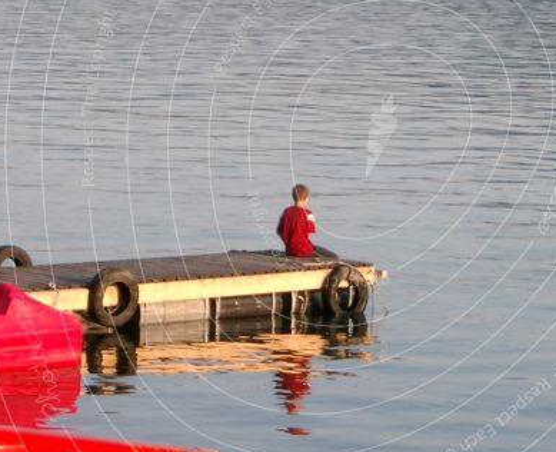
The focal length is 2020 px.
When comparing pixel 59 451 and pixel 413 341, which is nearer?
pixel 59 451

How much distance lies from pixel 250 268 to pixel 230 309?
78cm

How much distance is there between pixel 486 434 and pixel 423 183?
83.9ft

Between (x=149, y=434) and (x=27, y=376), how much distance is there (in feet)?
11.4

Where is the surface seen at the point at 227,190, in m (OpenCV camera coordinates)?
(-1.25, -0.88, 50.72)

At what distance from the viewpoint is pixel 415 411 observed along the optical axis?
28.4 meters

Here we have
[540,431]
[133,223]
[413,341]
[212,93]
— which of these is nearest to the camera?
[540,431]

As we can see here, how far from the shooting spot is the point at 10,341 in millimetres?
29928

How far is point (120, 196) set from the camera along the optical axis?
161ft

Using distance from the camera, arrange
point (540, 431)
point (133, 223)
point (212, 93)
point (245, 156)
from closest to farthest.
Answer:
point (540, 431)
point (133, 223)
point (245, 156)
point (212, 93)

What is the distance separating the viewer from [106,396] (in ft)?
97.1

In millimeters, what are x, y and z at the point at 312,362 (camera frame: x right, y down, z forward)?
(544, 2160, 32046)

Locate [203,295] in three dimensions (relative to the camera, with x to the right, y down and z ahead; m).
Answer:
(-1.24, 1.15, 33.80)

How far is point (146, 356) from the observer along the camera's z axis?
3224 cm

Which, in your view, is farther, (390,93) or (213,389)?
(390,93)

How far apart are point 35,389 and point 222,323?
529 centimetres

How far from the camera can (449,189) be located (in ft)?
169

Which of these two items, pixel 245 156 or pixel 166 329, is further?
pixel 245 156

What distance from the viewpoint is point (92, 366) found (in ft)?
103

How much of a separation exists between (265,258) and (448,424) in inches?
347

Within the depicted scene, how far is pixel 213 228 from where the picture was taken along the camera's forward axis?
44.8 meters

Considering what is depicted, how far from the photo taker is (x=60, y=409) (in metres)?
28.9

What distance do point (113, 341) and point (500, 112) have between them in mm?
42023
